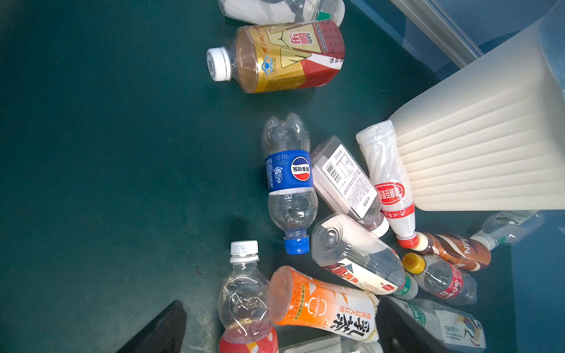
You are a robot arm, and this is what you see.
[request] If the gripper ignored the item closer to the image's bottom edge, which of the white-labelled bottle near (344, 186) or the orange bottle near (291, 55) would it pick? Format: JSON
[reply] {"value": "the orange bottle"}
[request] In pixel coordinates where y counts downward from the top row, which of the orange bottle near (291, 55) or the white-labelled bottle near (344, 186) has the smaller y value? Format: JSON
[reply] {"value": "the orange bottle"}
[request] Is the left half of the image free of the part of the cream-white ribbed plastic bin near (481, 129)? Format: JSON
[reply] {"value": "yes"}
